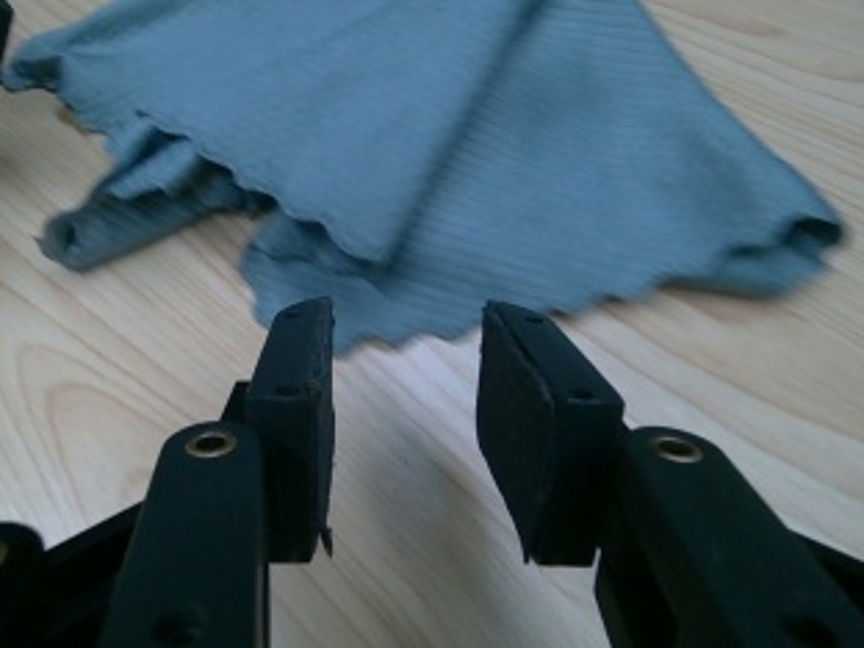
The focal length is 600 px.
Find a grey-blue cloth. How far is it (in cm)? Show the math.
Pixel: (483, 150)
Endpoints: (112, 174), (796, 174)
Size in the image = 796 - 112 = 684 px
Actual size ≈ 16.3 cm
Depth = focal length · actual size / size in the image = 600 · 16.3 / 684 = 14.3 cm
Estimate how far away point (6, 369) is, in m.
0.139
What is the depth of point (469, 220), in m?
0.133
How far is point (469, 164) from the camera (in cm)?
14.5
